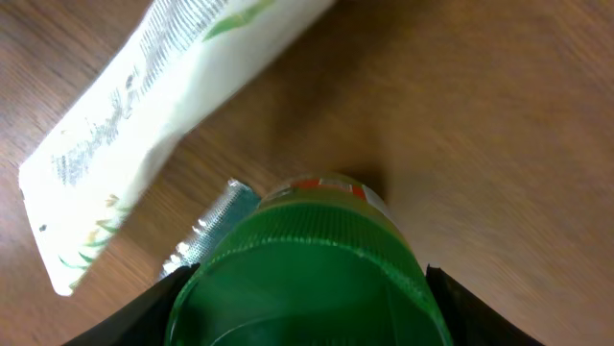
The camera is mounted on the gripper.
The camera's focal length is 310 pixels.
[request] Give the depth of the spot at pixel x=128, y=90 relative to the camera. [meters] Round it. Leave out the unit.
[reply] 0.12
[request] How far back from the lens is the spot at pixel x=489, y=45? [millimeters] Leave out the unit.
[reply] 131
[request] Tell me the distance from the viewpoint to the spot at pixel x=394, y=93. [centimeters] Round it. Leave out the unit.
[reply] 14
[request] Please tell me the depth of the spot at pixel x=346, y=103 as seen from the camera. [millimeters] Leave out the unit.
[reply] 144
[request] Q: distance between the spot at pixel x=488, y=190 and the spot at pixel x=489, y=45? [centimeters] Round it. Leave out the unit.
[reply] 6
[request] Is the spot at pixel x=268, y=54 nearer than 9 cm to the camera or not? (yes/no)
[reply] no
